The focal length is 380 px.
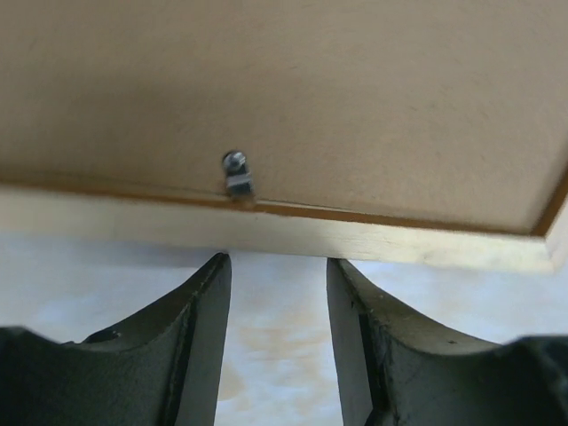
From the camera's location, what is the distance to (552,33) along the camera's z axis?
127 millimetres

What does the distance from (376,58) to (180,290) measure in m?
0.094

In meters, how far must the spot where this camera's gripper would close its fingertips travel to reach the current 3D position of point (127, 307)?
0.065

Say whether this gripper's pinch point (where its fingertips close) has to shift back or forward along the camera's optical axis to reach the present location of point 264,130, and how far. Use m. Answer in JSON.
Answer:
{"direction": "back", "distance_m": 0.019}

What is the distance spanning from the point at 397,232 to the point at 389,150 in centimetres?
3.5

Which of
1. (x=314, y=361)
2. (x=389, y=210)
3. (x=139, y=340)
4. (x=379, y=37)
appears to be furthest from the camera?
(x=314, y=361)

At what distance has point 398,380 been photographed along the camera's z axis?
0.063 meters

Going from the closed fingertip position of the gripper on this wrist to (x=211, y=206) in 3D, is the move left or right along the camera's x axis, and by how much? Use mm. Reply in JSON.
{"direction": "left", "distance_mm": 24}

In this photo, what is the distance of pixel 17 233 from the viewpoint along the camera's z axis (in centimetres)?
13.4

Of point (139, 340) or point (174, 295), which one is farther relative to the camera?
point (174, 295)

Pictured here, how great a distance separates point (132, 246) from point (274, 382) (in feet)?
0.328

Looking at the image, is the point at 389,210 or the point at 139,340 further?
the point at 389,210

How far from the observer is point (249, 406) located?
7.70 inches

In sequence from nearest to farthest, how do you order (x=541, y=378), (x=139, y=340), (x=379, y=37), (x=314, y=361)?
(x=541, y=378)
(x=139, y=340)
(x=379, y=37)
(x=314, y=361)

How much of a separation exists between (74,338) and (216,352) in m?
0.081

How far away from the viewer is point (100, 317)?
0.156 meters

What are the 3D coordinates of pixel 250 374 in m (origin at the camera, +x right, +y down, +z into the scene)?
(-0.016, 0.078, 0.184)

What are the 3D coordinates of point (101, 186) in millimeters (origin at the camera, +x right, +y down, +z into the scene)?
(-63, -9, 131)

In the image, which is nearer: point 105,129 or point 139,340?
point 139,340

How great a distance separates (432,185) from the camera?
151mm

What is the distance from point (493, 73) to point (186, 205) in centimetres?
11.7

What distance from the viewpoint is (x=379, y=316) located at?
0.283 feet

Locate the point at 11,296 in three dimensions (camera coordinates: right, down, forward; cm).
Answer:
(-10.5, 3.2, 14.6)

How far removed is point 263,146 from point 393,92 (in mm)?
48

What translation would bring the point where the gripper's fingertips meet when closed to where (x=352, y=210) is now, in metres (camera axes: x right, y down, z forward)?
(0.029, -0.020, 0.002)

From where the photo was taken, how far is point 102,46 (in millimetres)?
110

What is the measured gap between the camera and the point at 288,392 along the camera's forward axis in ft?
0.637
